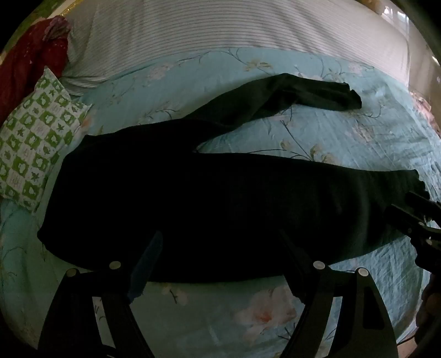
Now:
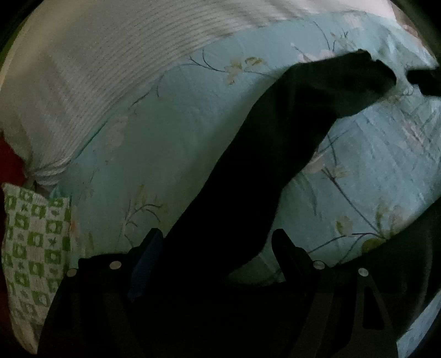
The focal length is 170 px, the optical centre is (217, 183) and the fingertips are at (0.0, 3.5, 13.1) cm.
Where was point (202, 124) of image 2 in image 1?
[220, 83]
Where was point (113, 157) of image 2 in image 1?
[150, 85]
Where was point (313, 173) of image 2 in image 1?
[274, 120]
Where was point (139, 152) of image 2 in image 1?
[173, 85]
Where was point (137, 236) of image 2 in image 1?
[150, 122]
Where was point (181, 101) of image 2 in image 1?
[213, 69]
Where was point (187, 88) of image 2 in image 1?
[220, 64]
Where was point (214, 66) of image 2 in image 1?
[241, 59]
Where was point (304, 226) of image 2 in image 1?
[260, 137]
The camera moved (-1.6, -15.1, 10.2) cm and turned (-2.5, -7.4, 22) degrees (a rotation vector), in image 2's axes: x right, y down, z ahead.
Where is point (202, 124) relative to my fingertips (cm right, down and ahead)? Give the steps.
Match in image 1: (220, 83)
Lens distortion: too large to triangulate
Depth by eye: about 22.0 cm
Right of the camera: about -2.0 cm
Down from the camera: about -8.1 cm
From the fingertips = (right, down, depth) - fingertips = (-2.0, -8.1, 22.0) - (0.0, 3.5, 13.1) = (-2.0, -11.6, 8.9) cm
Between the fingers? no
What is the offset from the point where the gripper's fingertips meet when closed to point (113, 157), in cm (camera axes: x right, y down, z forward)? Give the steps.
Match in image 1: (150, 85)
Lens distortion: too large to triangulate
Depth by eye: about 28.0 cm
Right of the camera: about -19.9 cm
Down from the camera: about -5.0 cm
From the fingertips = (right, down, depth) - fingertips = (-19.9, -5.0, 28.0) - (0.0, 3.5, 13.1) = (-19.9, -8.5, 14.9) cm
Between the fingers? no
